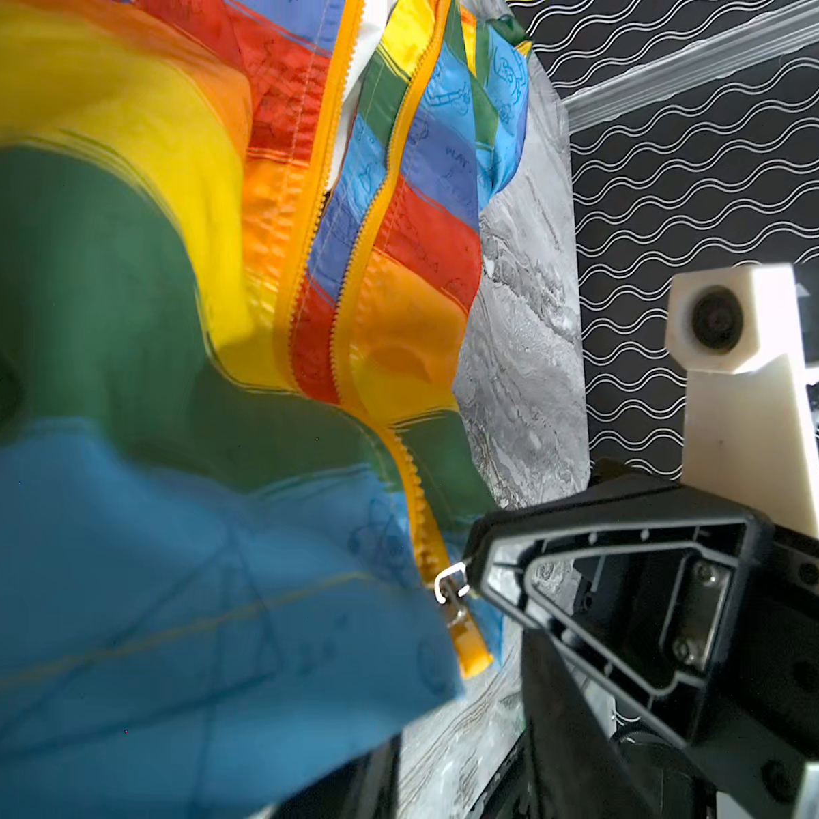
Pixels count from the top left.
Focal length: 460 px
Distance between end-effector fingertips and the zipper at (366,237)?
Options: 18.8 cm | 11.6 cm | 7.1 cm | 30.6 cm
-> 18.8 cm
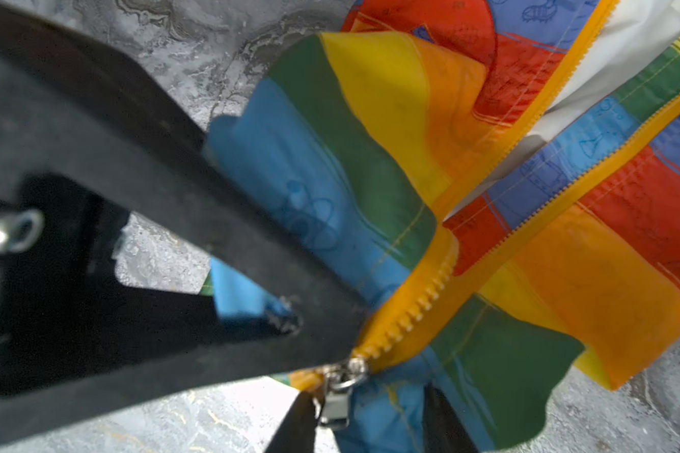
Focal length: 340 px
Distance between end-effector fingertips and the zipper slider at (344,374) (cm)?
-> 1.5 cm
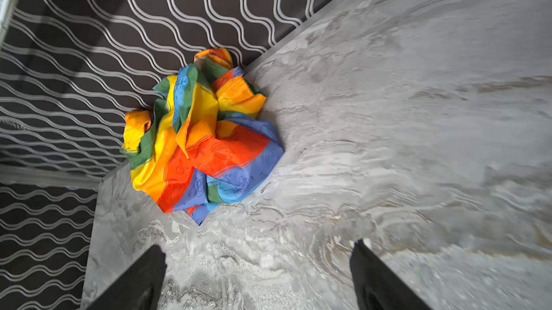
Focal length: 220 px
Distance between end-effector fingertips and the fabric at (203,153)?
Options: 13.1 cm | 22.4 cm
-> 22.4 cm
